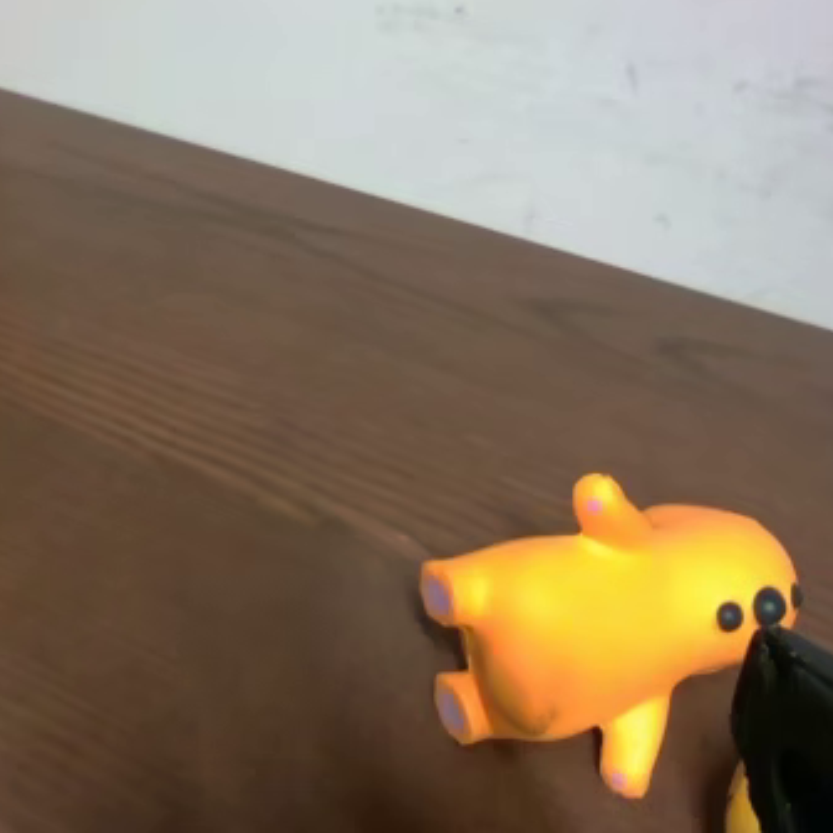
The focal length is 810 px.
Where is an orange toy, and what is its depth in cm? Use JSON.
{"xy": [618, 608], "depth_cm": 24.6}
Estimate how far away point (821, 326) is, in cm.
57.3
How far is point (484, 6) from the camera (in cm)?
53.9
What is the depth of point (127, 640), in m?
0.281
